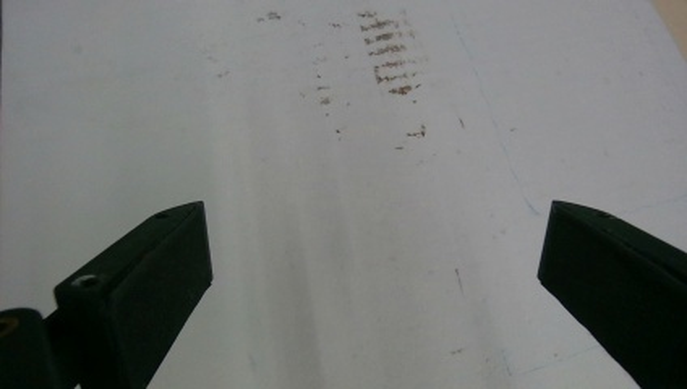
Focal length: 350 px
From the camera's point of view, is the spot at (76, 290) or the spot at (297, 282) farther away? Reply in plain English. Seen from the camera, of the spot at (297, 282) and the spot at (76, 290) the further one is the spot at (297, 282).
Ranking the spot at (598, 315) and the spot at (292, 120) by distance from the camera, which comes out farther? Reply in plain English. In this photo, of the spot at (598, 315) and the spot at (292, 120), the more distant one is the spot at (292, 120).
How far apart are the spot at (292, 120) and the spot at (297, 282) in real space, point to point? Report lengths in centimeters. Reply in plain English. The segment joining the spot at (292, 120) and the spot at (297, 282) has a length of 10.0 cm.
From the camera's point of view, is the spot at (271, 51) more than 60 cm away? no
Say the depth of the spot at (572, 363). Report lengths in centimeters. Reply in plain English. Judging by eye, the spot at (572, 363) is 20.6 cm from the camera.
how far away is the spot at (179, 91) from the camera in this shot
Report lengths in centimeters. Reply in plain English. Measured from the camera, the spot at (179, 91) is 21.7 cm away.
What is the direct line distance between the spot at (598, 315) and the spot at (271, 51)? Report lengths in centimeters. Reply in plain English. As the crow flies, the spot at (598, 315) to the spot at (271, 51) is 22.6 cm.
